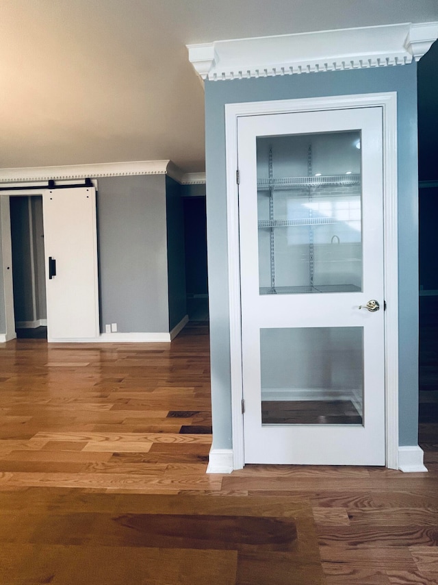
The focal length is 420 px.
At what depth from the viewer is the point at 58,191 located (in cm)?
555

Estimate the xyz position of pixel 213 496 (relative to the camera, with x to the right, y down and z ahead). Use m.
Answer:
(-0.03, 1.02, 2.09)

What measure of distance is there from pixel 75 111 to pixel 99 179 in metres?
2.29

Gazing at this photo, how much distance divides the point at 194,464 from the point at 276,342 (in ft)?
2.82

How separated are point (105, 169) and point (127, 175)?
29 centimetres

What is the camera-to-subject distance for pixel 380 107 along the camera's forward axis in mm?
2203

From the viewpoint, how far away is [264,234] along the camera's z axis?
2328 millimetres

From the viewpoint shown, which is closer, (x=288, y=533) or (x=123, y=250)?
(x=288, y=533)

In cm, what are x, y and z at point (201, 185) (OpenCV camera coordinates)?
(-27, -167, 654)

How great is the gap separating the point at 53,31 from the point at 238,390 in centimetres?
210

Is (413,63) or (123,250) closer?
(413,63)

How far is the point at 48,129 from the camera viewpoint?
380 centimetres

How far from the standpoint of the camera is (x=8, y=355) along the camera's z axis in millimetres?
5117

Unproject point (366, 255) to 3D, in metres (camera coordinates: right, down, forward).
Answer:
(0.80, -0.20, 2.26)

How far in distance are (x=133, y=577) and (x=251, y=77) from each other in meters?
2.38

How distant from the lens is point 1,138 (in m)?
4.10

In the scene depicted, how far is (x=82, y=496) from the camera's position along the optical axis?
83.2 inches

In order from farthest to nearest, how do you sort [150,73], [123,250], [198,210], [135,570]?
1. [198,210]
2. [123,250]
3. [150,73]
4. [135,570]

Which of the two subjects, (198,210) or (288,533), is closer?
(288,533)

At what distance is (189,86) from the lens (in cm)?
287

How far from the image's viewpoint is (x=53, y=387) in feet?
12.7

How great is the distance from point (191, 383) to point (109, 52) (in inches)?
107

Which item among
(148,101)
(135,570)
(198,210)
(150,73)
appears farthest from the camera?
(198,210)
